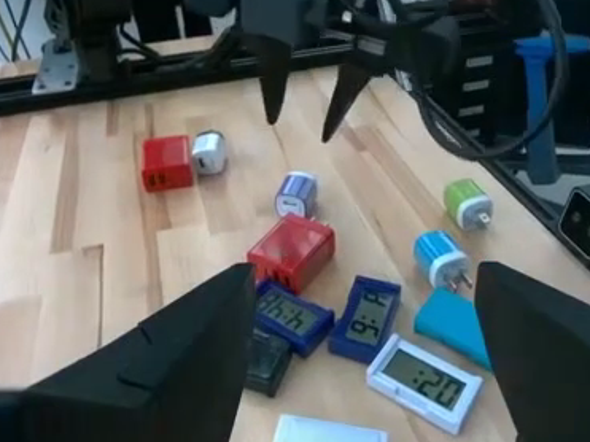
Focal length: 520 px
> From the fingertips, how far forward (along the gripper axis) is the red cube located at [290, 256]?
Approx. 244 mm.
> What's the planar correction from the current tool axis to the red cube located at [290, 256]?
36 mm left; 120 mm down.
